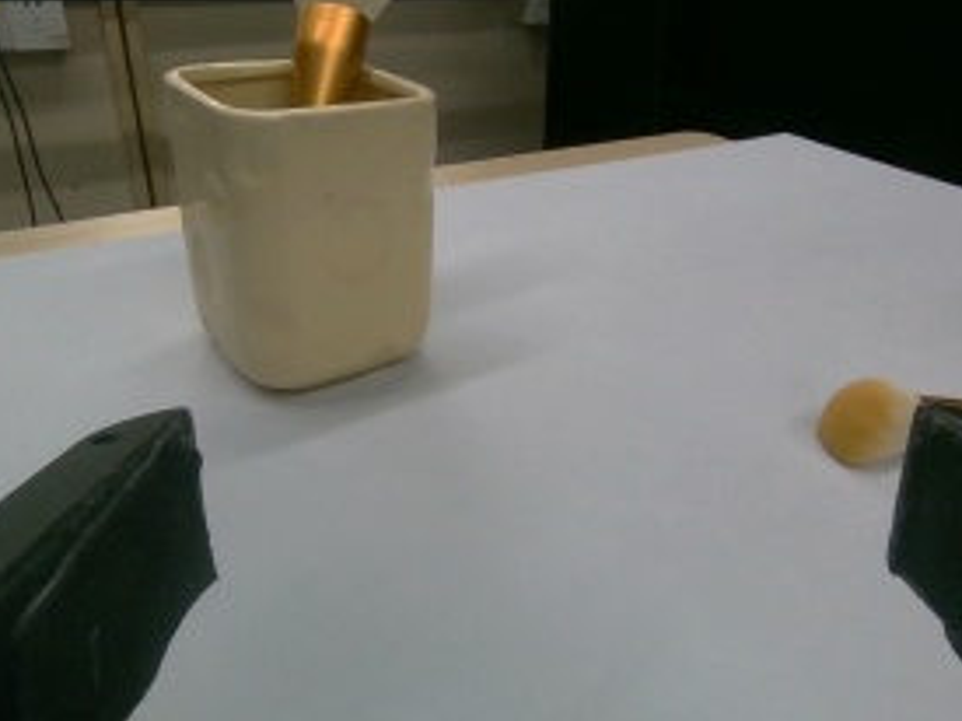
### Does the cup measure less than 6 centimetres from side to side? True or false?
false

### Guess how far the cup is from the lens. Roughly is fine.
approx. 26 centimetres

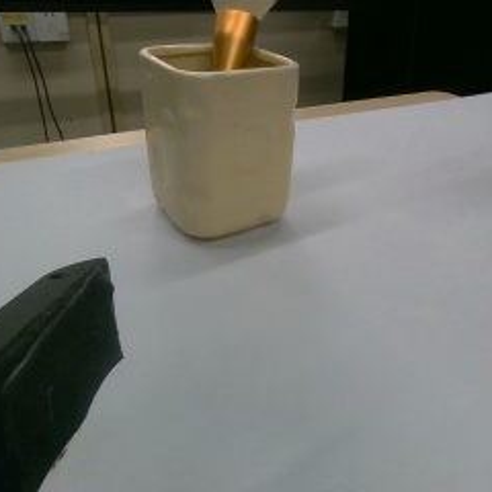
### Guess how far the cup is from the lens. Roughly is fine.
approx. 26 centimetres

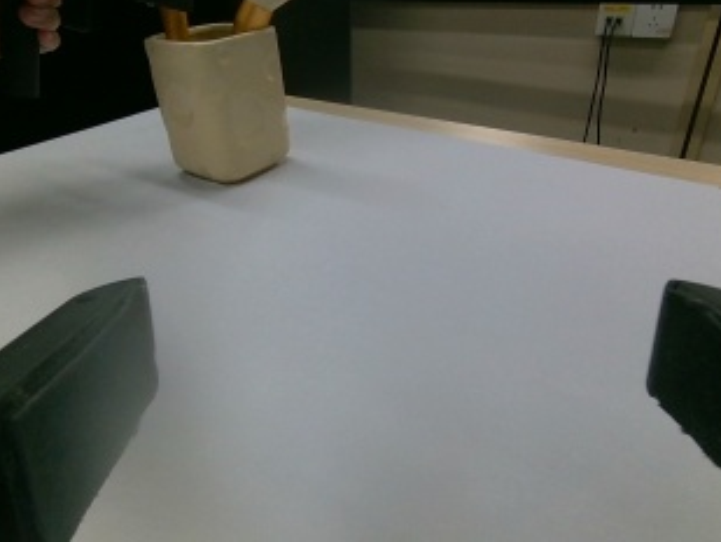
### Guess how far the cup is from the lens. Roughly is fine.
approx. 37 centimetres

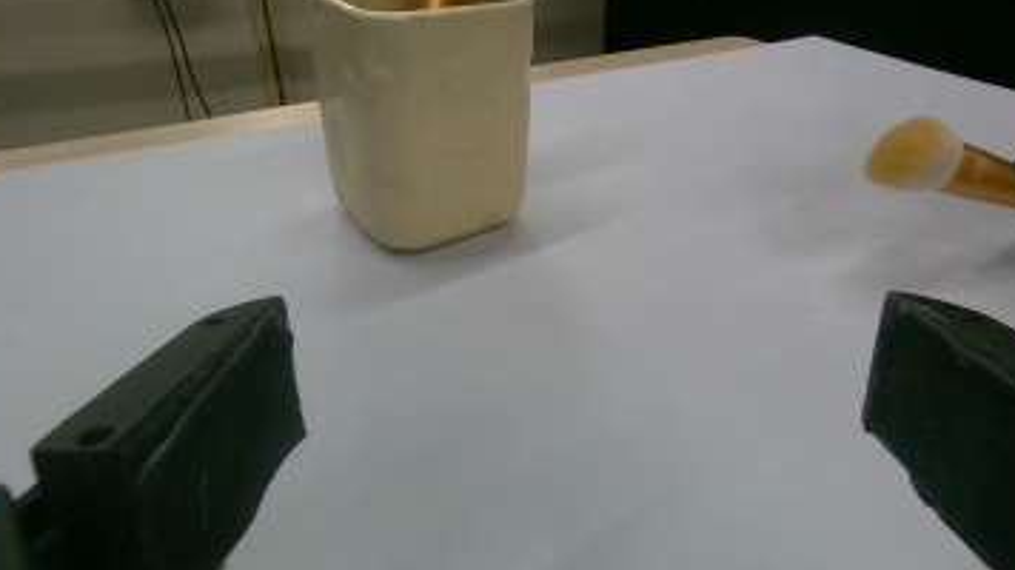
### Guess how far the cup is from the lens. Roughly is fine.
approx. 25 centimetres

